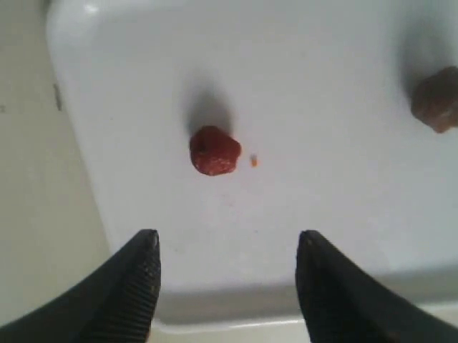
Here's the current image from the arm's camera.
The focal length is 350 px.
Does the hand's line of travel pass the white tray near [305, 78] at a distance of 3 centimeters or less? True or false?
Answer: false
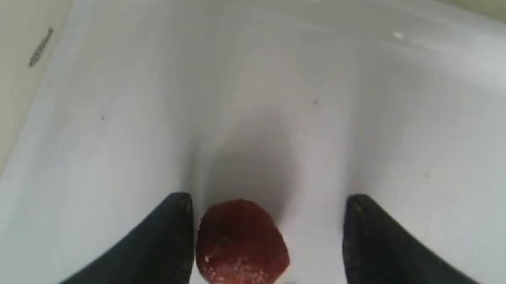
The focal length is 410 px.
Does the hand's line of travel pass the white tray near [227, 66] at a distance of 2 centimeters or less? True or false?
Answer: false
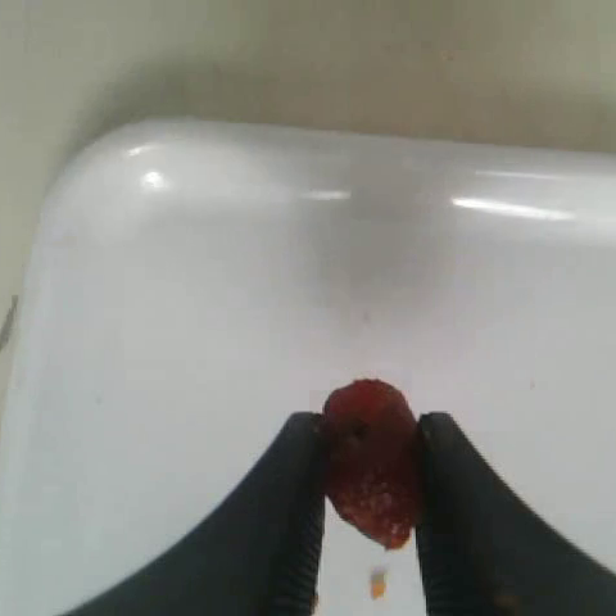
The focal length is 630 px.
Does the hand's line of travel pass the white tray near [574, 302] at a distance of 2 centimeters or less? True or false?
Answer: false
